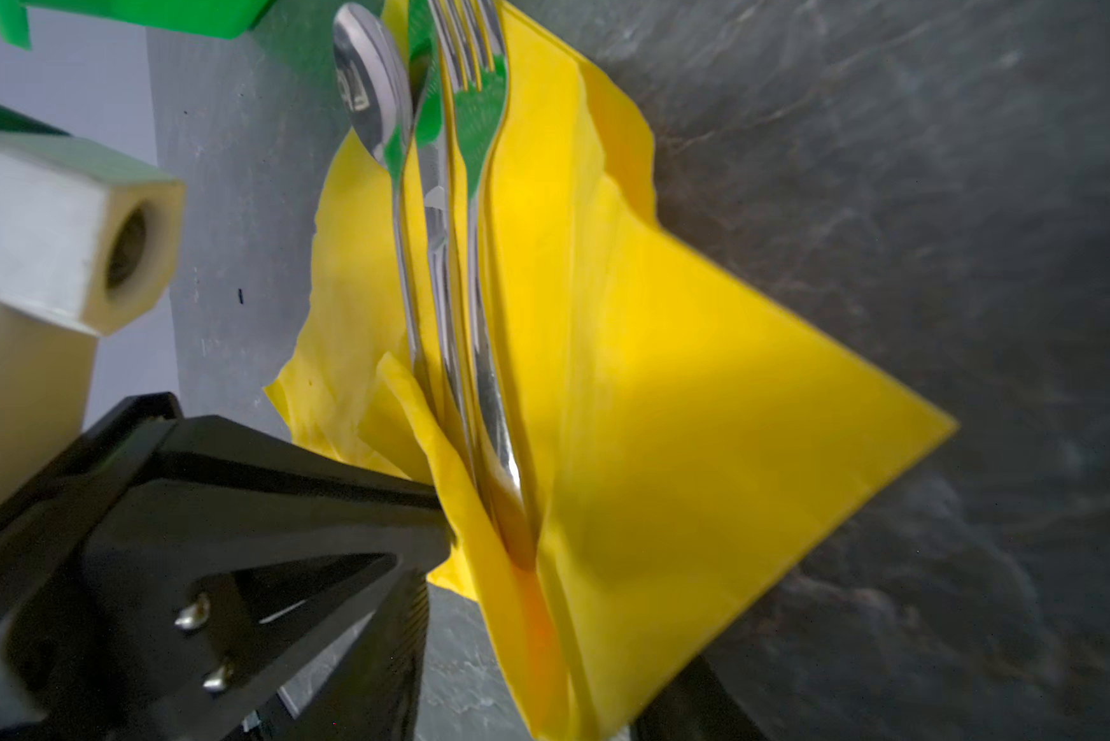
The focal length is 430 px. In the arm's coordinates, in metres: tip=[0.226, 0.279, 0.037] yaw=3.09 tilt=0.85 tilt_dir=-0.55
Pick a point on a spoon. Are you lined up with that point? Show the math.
Spoon: at (372, 75)
Where the gripper would land if lowered vertically: (542, 578)
Offset right in the image ≈ -0.073 m
Offset up in the image ≈ 0.126 m
Image right, in the arm's axes = (cos(yaw), sin(yaw)) = (cos(3.09), sin(3.09)) = (-0.999, 0.052)
Image up, in the arm's axes = (-sin(yaw), cos(yaw)) = (-0.052, -0.999)
Move = offset right × image right + offset up × image up = -0.073 × (-0.999, 0.052) + 0.126 × (-0.052, -0.999) = (0.066, -0.130) m
New position = tip + move = (0.226, 0.279) + (0.066, -0.130) = (0.292, 0.149) m
Length of the move = √(0.066² + (-0.130)²) = 0.146 m
Lined up (within 0.02 m)? 0.146 ≥ 0.02, so no
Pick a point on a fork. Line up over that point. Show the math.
Fork: at (473, 41)
Where the gripper would land if lowered vertically: (542, 578)
Offset right in the image ≈ -0.037 m
Offset up in the image ≈ 0.127 m
Image right, in the arm's axes = (cos(yaw), sin(yaw)) = (cos(3.09), sin(3.09)) = (-0.999, 0.052)
Image up, in the arm's axes = (-sin(yaw), cos(yaw)) = (-0.052, -0.999)
Move = offset right × image right + offset up × image up = -0.037 × (-0.999, 0.052) + 0.127 × (-0.052, -0.999) = (0.030, -0.129) m
New position = tip + move = (0.226, 0.279) + (0.030, -0.129) = (0.256, 0.150) m
Length of the move = √(0.030² + (-0.129)²) = 0.132 m
Lined up already (within 0.02 m)? 0.132 ≥ 0.02, so no
